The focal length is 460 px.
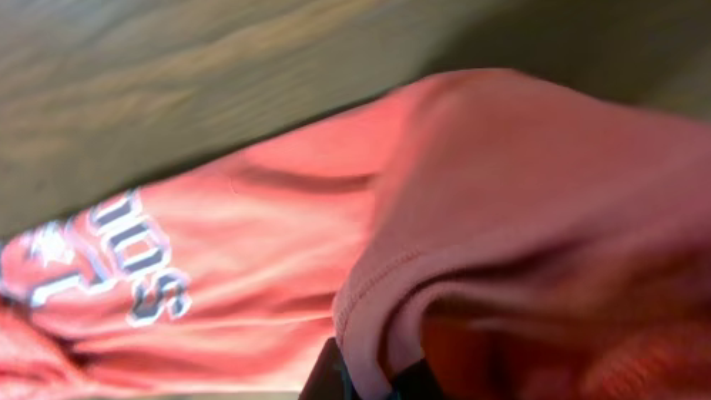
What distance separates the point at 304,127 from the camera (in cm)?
23.3

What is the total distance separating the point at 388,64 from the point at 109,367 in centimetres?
27.1

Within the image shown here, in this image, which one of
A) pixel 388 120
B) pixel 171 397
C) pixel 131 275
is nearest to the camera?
pixel 388 120

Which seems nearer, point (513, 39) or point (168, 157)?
point (513, 39)

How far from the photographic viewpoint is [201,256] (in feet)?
0.88

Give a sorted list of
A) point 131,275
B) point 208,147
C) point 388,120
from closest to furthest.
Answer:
point 388,120 → point 208,147 → point 131,275

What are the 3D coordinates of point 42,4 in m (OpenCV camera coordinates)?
(-0.194, -0.121, 0.292)

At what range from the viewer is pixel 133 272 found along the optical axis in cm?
29.3

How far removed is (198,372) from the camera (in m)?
0.29

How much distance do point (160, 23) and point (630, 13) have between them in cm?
22.9

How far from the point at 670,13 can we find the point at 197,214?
0.778 ft

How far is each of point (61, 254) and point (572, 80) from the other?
0.33 m

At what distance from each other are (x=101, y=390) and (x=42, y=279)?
89 mm

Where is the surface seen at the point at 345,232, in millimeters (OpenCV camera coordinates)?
(-5, 16, 224)

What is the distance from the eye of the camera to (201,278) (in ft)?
0.89

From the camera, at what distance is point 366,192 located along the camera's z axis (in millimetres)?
215

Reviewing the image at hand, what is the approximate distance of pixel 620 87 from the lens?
172 millimetres

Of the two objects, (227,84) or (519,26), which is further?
(227,84)

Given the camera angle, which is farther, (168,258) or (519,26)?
(168,258)

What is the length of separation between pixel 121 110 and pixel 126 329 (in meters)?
0.14

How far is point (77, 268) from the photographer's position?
312mm

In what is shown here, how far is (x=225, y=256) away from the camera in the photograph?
0.855ft

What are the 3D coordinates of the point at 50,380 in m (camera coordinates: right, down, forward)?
(-0.216, 0.129, 0.332)
